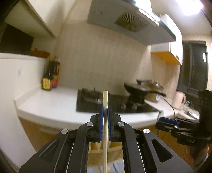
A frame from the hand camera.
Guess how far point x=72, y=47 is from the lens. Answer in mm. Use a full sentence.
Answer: Point x=72, y=47 sits 742 mm from the camera.
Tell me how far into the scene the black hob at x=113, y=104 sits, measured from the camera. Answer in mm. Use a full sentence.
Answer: The black hob at x=113, y=104 lies at roughly 605 mm from the camera.
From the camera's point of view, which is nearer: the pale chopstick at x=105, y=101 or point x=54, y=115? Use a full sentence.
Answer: Comparing the pale chopstick at x=105, y=101 with point x=54, y=115, the nearer to the camera is the pale chopstick at x=105, y=101.
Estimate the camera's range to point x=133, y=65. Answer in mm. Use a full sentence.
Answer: The estimated depth of point x=133, y=65 from the camera is 995 mm.
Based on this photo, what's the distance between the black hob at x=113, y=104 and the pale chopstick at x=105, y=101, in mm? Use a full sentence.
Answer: As the crow flies, the black hob at x=113, y=104 to the pale chopstick at x=105, y=101 is 493 mm.
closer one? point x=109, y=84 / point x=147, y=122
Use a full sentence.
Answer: Checking point x=109, y=84 against point x=147, y=122, the one with less depth is point x=147, y=122.
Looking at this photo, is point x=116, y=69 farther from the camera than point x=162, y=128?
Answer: Yep
